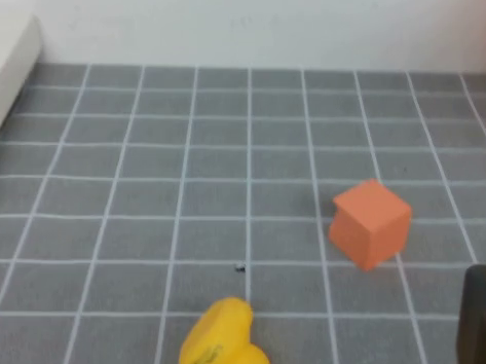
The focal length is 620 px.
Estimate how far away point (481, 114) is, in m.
0.55
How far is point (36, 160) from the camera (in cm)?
47.9
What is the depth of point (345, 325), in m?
0.38
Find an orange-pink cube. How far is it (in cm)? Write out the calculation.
Pixel: (369, 223)
Edges: (342, 251), (396, 194)
Apparent size = sqrt((396 - 342)^2 + (251 - 194)^2) = 79 px
Real size: about 5.1 cm
Depth = focal length * real size / apparent size = 620 * 5.1 / 79 = 40.0 cm
